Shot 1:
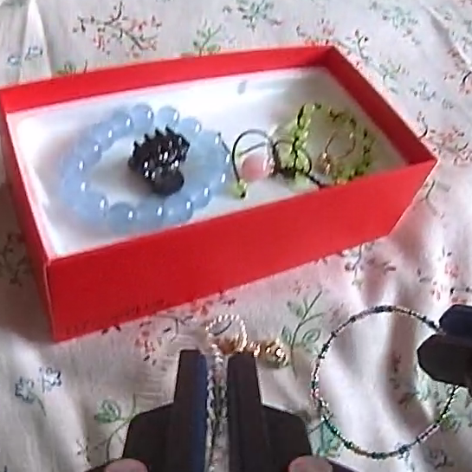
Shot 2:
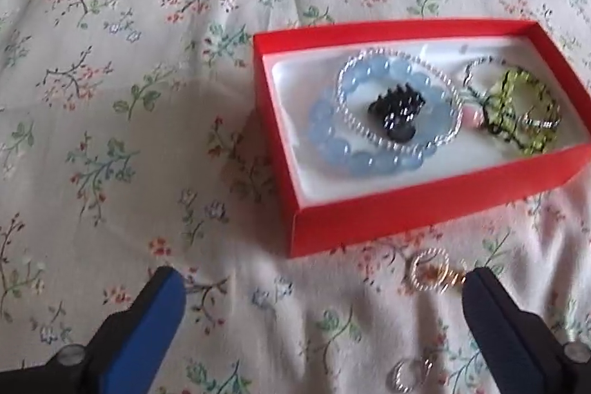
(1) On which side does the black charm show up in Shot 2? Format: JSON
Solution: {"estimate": "right"}
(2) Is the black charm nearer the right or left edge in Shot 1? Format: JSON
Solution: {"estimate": "left"}
